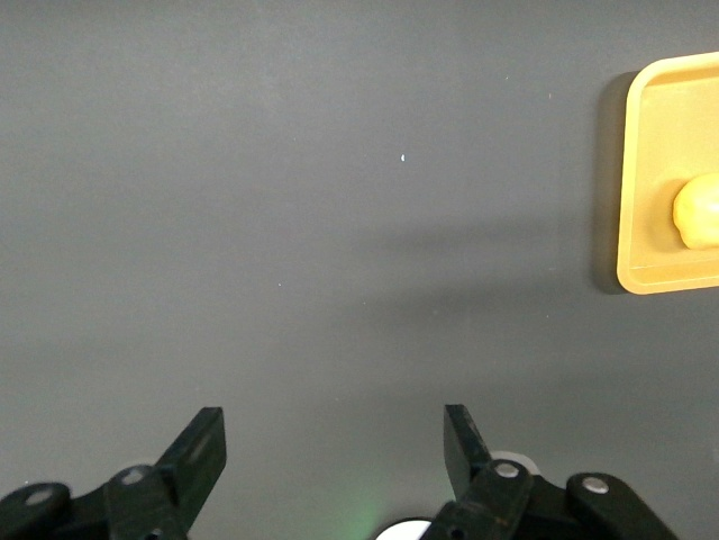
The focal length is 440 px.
<question>Report the depth value at pixel [701, 420]. Use a full sentence.</question>
<answer>Relative to the camera, pixel [701, 420] sits at a depth of 24.6 in.</answer>
<question>How much further away from here is pixel [278, 434] than pixel [556, 136]? Use a full sentence.</question>
<answer>From the camera, pixel [278, 434] is more distant than pixel [556, 136] by 5.3 in.</answer>
<question>Find which of pixel [297, 457] and pixel [181, 173] lies farther from the camera. Use a full sentence.</question>
<answer>Looking at pixel [297, 457] and pixel [181, 173], the one further back is pixel [297, 457].</answer>
